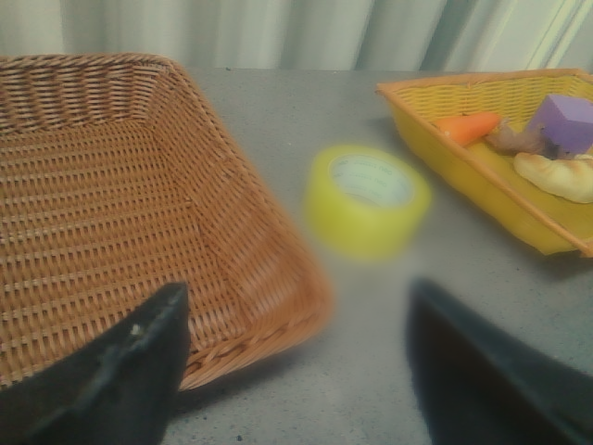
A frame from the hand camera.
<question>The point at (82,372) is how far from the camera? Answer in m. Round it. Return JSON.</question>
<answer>{"value_m": 0.07}</answer>
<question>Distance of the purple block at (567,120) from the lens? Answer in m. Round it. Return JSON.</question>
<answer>{"value_m": 0.57}</answer>
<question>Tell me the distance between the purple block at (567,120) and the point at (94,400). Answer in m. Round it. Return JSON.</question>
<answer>{"value_m": 0.63}</answer>
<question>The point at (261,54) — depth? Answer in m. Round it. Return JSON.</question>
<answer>{"value_m": 0.65}</answer>
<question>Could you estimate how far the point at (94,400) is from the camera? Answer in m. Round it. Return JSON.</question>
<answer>{"value_m": 0.06}</answer>
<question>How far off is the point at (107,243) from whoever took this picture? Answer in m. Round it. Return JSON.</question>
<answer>{"value_m": 0.33}</answer>
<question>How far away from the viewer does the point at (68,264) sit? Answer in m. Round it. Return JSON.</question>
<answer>{"value_m": 0.31}</answer>
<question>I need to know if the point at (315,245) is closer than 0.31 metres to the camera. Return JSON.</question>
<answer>{"value": false}</answer>
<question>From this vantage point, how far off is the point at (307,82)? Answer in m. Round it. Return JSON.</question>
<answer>{"value_m": 0.64}</answer>
